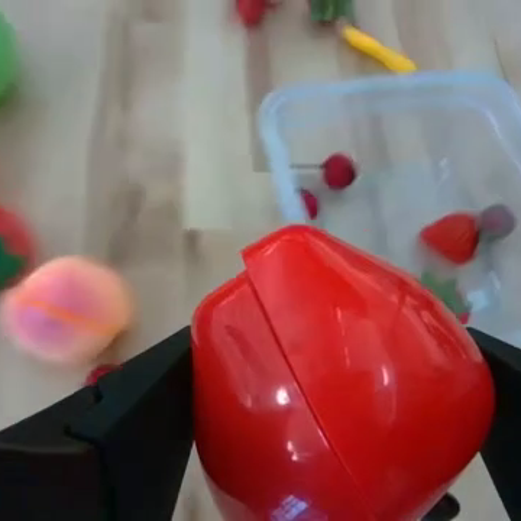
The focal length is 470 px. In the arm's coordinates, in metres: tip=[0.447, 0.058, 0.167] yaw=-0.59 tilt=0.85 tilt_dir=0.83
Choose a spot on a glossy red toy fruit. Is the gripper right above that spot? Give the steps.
Glossy red toy fruit: pixel (342, 378)
Spot straight below the gripper: (329, 347)
Error right in the image ≈ -0.006 m (measured parallel to the ground, though from here the point appears right of the landing spot)
Error up in the image ≈ -0.015 m
Image right, in the arm's axes = (cos(yaw), sin(yaw)) = (cos(-0.59), sin(-0.59)) = (0.831, -0.556)
Image up, in the arm's axes = (-sin(yaw), cos(yaw)) = (0.556, 0.831)
Move = error right × image right + error up × image up = -0.006 × (0.831, -0.556) + (-0.015) × (0.556, 0.831) = (-0.013, -0.009) m
Goal = tip + move = (0.447, 0.058) + (-0.013, -0.009) = (0.434, 0.049) m
Distance to move = √((-0.013)² + (-0.009)²) = 0.016 m
Lined up (within 0.02 m)? 0.016 < 0.02, so yes
